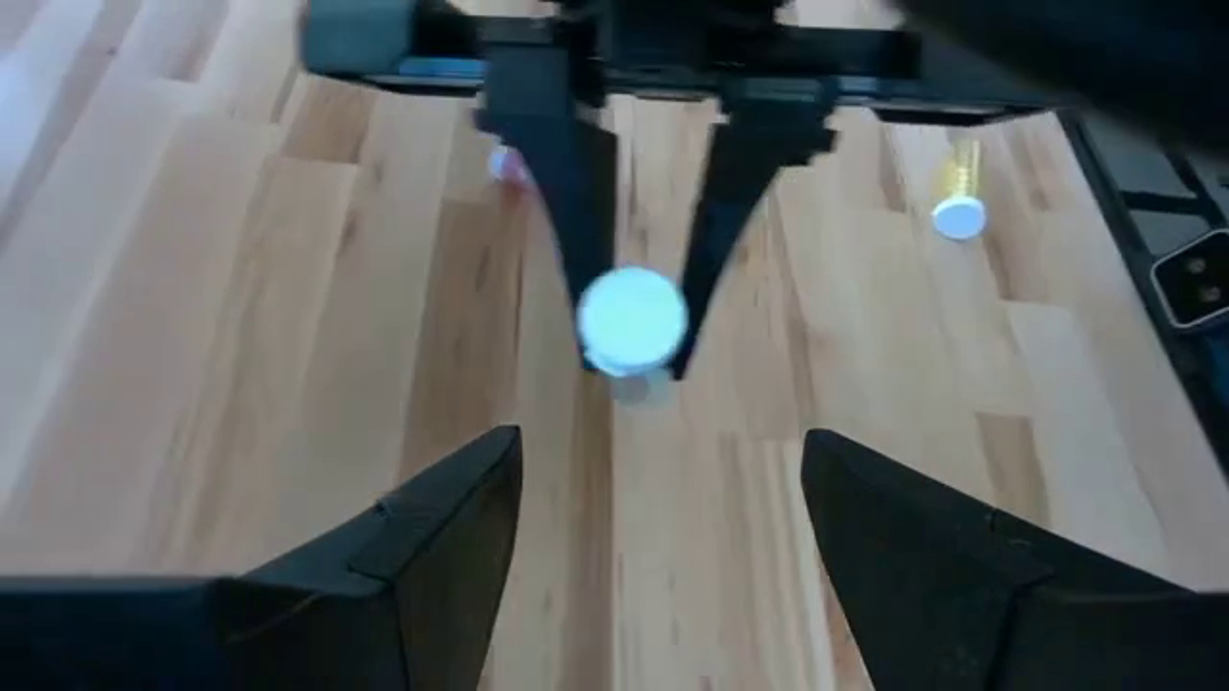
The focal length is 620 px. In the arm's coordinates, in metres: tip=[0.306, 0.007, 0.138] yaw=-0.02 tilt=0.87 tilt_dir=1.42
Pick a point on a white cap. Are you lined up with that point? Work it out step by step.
White cap: pixel (634, 306)
Spot straight below the gripper: (586, 591)
Error right in the image ≈ -0.003 m
Error up in the image ≈ 0.047 m
Image right, in the arm's axes = (cos(yaw), sin(yaw)) = (cos(-0.02), sin(-0.02)) = (1.000, -0.020)
Image up, in the arm's axes = (-sin(yaw), cos(yaw)) = (0.020, 1.000)
Move = error right × image right + error up × image up = -0.003 × (1.000, -0.020) + 0.047 × (0.020, 1.000) = (-0.002, 0.047) m
Goal = tip + move = (0.306, 0.007) + (-0.002, 0.047) = (0.304, 0.054) m
Distance to move = √((-0.002)² + 0.047²) = 0.047 m
Lined up (within 0.02 m)? 0.047 ≥ 0.02, so no
